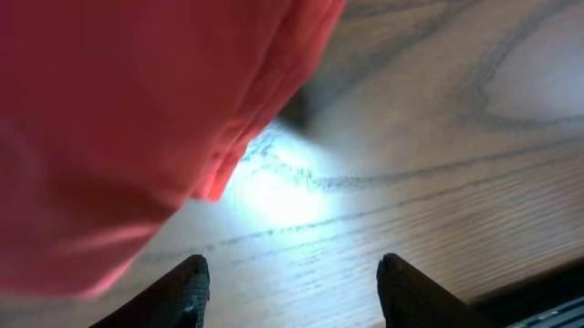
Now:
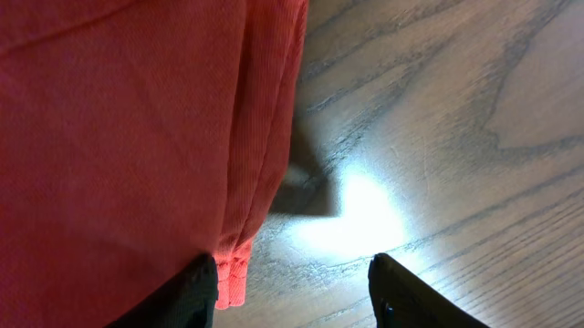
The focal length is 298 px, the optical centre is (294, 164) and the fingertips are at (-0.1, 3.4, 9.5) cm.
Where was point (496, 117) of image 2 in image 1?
[492, 82]
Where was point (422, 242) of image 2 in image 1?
[398, 178]
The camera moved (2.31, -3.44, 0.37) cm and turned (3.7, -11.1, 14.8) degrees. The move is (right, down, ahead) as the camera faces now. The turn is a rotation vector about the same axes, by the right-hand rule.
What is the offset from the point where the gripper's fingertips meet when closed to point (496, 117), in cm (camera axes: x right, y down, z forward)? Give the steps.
In image 1: (492, 82)
Lens distortion: small
With the camera's turn undone = (492, 82) rotated by (-3.7, 11.1, -14.8) degrees = (551, 29)
Shift in y = 29 − 117 = -88 px
Pixels from centre = 29 − 164 = -135 px
Depth = (focal length × move down − pixels from centre × move ahead) ÷ shift = (298 × (-3.44) − (-135) × 0.37) ÷ (-88) = (-1025.12 − (-49.95)) ÷ (-88) = -975.17 ÷ (-88) = 11.1 cm
Right of the camera ≈ 7.7 cm
Down from the camera ≈ -1.8 cm
Offset = (right, down, depth) − fingertips = (7.7, -1.8, 11.1) − (-0.1, 3.4, 9.5) = (7.8, -5.2, 1.6) cm
Between the fingers? no
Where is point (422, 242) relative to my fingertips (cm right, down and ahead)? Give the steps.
In image 1: (398, 178)
Lens distortion: small
With the camera's turn undone = (398, 178) rotated by (-3.7, 11.1, -14.8) degrees = (471, 162)
Shift in y = 162 − 242 = -80 px
Pixels from centre = 162 − 164 = -2 px
Depth = (focal length × move down − pixels from centre × move ahead) ÷ shift = (298 × (-3.44) − (-2) × 0.37) ÷ (-80) = (-1025.12 − (-0.74)) ÷ (-80) = -1024.38 ÷ (-80) = 12.8 cm
Right of the camera = (x − centre x) × depth ÷ focal length = (422 − 294) × 12.8 ÷ 298 = 5.5 cm
Down from the camera = (y − centre y) × depth ÷ focal length = (242 − 164) × 12.8 ÷ 298 = 3.4 cm
Offset = (right, down, depth) − fingertips = (5.5, 3.4, 12.8) − (-0.1, 3.4, 9.5) = (5.6, 0.0, 3.3) cm
Between the fingers? no
